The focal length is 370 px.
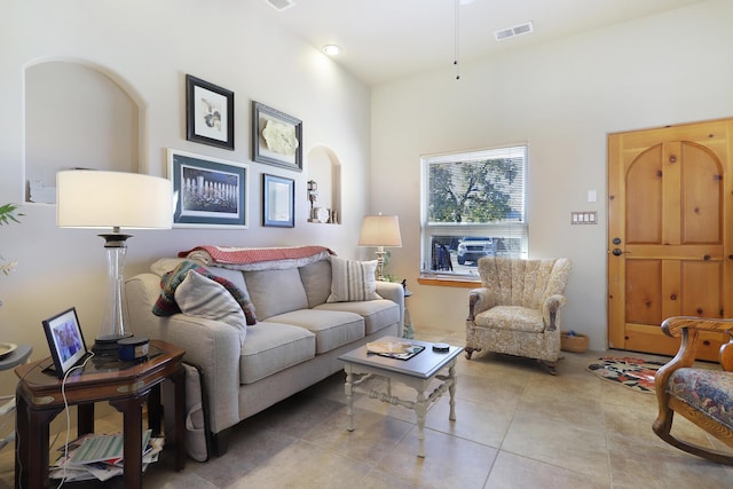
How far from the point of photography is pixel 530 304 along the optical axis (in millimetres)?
3412

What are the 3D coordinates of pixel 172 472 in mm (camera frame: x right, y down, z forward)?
(-880, 1033, 1660)

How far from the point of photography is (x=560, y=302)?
2.89 m

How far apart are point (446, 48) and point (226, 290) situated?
3.33m

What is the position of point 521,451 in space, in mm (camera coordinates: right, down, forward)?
(767, 1025, 1811)

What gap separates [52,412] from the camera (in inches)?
52.5

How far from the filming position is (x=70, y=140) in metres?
2.12

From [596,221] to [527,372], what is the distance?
1638 millimetres

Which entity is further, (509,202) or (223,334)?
(509,202)

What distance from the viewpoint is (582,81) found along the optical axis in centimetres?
355

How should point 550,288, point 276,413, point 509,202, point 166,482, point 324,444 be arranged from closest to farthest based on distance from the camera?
point 166,482
point 324,444
point 276,413
point 550,288
point 509,202

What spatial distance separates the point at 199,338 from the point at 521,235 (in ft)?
10.8

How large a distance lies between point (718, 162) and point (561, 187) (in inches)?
45.7

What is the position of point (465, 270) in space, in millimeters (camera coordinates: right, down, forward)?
(1145, 304, 4230)

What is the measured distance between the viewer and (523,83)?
3.81m

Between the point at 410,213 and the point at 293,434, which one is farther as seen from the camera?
the point at 410,213

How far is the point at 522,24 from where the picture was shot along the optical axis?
3391 mm

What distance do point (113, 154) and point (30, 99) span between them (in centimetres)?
46

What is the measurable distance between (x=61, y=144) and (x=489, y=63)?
3869 millimetres

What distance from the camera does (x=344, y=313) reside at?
273 centimetres

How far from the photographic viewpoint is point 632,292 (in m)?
3.38

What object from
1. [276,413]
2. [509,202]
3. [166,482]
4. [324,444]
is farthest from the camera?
[509,202]

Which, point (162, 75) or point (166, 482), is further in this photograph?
point (162, 75)
